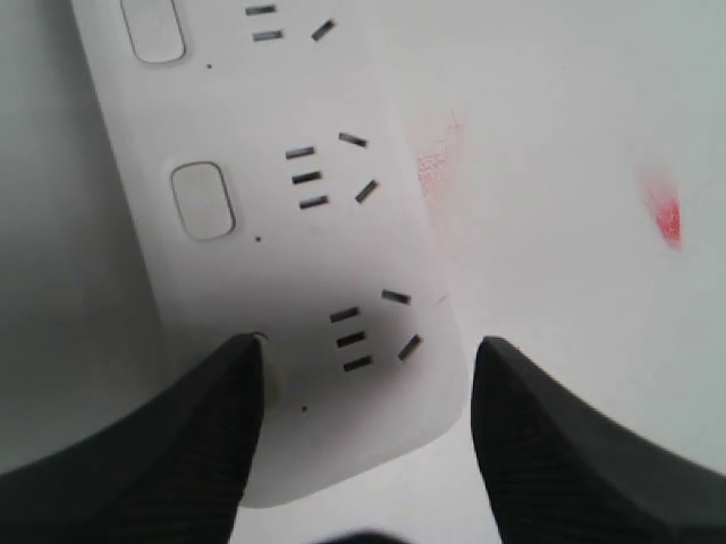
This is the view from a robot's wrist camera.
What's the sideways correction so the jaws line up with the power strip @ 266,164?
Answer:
left: 0.024 meters
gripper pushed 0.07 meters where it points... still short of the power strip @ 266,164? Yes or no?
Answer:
no
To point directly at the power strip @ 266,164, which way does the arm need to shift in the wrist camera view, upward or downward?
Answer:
up
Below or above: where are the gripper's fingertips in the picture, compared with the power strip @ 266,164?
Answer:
below
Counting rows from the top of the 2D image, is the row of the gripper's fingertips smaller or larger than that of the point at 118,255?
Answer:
larger
